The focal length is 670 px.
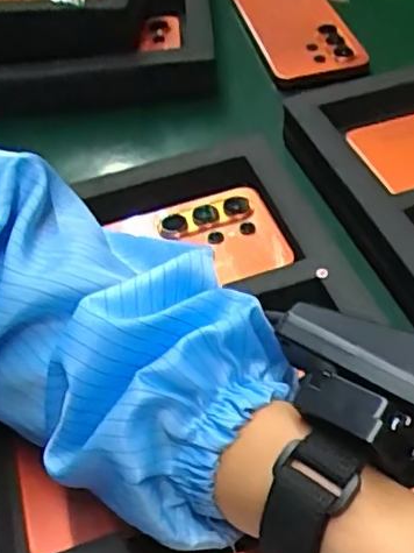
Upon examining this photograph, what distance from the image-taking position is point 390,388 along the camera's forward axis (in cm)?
20.8

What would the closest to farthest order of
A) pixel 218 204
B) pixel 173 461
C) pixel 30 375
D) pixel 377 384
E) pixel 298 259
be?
pixel 377 384, pixel 173 461, pixel 30 375, pixel 298 259, pixel 218 204

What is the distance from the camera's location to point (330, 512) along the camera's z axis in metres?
0.20

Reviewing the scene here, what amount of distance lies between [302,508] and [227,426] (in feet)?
0.13

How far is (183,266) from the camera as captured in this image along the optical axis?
25.3cm

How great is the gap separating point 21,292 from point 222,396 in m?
0.08

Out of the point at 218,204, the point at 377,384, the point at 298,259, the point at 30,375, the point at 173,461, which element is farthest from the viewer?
the point at 218,204

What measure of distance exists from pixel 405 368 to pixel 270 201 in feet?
0.67

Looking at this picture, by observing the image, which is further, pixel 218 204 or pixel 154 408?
pixel 218 204

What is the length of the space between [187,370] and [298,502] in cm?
5.8

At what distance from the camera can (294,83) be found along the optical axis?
20.92 inches

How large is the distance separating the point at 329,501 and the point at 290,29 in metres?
0.47

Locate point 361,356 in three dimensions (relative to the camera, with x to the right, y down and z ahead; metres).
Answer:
(0.051, 0.026, 0.216)

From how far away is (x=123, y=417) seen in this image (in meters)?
0.22

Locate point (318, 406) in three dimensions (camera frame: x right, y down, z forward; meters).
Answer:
(0.036, 0.042, 0.211)

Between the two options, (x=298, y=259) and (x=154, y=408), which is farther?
(x=298, y=259)

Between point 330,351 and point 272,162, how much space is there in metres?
0.22

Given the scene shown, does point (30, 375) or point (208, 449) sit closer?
point (208, 449)

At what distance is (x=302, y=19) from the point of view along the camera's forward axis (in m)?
0.58

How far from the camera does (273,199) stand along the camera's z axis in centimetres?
40.0

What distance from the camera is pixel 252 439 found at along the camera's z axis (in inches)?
8.76

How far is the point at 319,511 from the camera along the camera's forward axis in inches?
7.89

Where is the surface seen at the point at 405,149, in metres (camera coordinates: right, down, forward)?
(0.138, -0.087, 0.467)
